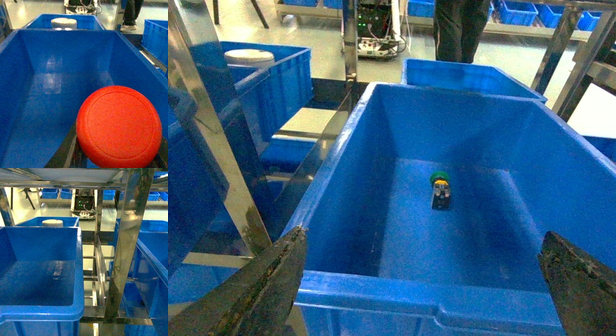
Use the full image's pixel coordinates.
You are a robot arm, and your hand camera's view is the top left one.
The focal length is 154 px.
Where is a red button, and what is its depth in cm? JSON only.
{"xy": [119, 126], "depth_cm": 6.4}
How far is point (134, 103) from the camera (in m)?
0.069
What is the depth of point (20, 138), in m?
0.360
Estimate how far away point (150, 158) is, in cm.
6.0
